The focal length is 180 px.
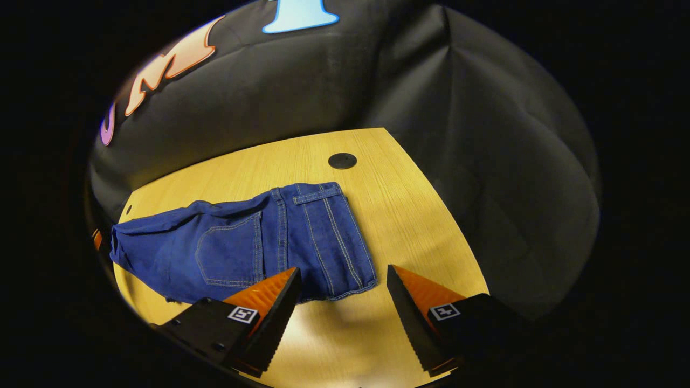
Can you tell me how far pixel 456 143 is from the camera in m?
0.463

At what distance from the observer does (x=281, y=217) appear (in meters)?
0.205

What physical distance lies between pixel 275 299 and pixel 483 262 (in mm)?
672

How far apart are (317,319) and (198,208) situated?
0.816 feet

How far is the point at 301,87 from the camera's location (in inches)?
12.20

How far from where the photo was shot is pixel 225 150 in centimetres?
37.5

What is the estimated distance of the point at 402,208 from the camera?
23.6cm

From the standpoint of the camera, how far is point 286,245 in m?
0.182

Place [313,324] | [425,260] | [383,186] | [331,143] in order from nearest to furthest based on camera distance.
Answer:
[313,324]
[425,260]
[383,186]
[331,143]

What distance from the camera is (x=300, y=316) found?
136 millimetres

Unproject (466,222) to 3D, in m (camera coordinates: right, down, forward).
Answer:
(0.450, 0.101, 0.522)

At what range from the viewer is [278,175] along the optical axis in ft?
0.999

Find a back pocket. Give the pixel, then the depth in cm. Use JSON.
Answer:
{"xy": [229, 253], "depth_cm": 17.3}

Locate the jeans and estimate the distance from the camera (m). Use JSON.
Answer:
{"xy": [253, 248], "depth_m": 0.180}

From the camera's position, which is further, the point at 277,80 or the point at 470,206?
the point at 470,206

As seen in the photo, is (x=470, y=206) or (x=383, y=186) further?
(x=470, y=206)

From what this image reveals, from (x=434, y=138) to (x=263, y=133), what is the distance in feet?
1.704

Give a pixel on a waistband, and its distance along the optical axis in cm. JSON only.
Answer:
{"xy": [345, 237], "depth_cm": 18.6}

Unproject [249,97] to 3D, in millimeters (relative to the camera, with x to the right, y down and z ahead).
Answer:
(-222, -264, 288)

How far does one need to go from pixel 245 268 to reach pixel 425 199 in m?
0.267
